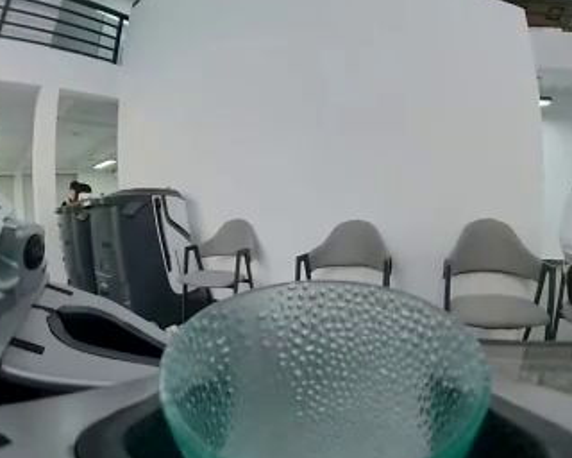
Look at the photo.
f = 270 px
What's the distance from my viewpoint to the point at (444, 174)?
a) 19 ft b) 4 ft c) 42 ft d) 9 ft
b
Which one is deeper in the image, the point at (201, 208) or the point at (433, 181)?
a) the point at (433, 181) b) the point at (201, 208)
b
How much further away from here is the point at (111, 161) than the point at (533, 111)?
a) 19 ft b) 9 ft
a
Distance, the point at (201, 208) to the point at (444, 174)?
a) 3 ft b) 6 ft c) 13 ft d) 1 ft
b
